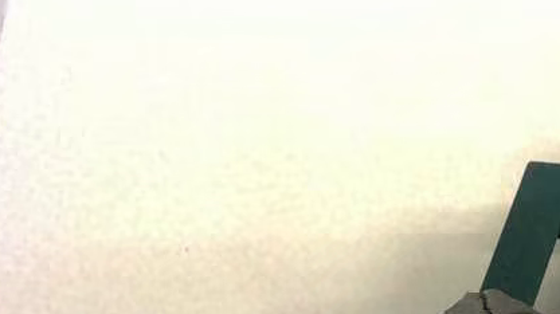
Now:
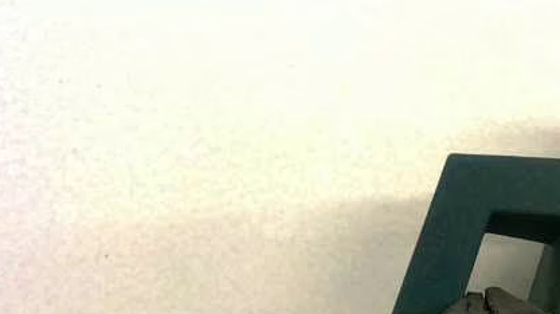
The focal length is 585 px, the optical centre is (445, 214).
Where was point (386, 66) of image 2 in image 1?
[449, 87]
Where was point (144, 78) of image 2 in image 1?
[227, 90]
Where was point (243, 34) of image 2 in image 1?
[320, 53]
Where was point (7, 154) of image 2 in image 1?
[100, 154]
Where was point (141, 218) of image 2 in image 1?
[220, 216]
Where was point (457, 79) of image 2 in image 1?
[515, 101]
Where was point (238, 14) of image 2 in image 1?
[315, 35]
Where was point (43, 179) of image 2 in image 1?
[132, 177]
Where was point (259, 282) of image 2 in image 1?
[327, 280]
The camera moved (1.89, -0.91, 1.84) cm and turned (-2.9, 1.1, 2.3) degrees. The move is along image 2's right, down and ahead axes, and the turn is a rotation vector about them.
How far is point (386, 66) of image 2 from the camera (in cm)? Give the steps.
Same point in image 1: (449, 87)
Lens distortion: small
Without the rotation = (449, 87) rotated by (2.9, -1.1, -2.3) degrees = (432, 56)
Parallax in x = 432 - 386 = 46 px
Pixels from centre = 432 - 445 = -13 px
Depth = (focal length · move right - pixels from centre · move ahead) / parallax = (585 · 1.89 - (-13) · 1.84) / 46 = (1105.65 - (-23.92)) / 46 = 1129.57 / 46 = 24.6 cm
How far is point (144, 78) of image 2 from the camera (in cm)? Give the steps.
Same point in image 1: (227, 90)
Lens distortion: small
Without the rotation = (227, 90) rotated by (2.9, -1.1, -2.3) degrees = (206, 67)
Parallax in x = 206 - 144 = 62 px
Pixels from centre = 206 - 445 = -239 px
Depth = (focal length · move right - pixels from centre · move ahead) / parallax = (585 · 1.89 - (-239) · 1.84) / 62 = (1105.65 - (-439.76)) / 62 = 1545.41 / 62 = 24.9 cm
